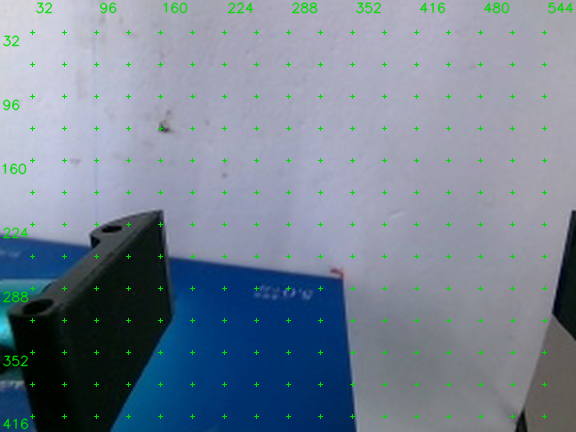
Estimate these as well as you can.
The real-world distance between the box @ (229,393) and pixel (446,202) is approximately 171 millimeters.
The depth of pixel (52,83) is 276 millimeters.
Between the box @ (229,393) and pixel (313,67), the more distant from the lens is pixel (313,67).
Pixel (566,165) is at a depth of 273 millimeters.
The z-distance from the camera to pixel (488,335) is 311 millimeters.
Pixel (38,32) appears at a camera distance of 268 millimeters.
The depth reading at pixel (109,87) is 275 millimeters.
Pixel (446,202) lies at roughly 284 millimeters from the camera.
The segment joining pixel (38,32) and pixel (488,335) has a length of 324 millimeters.
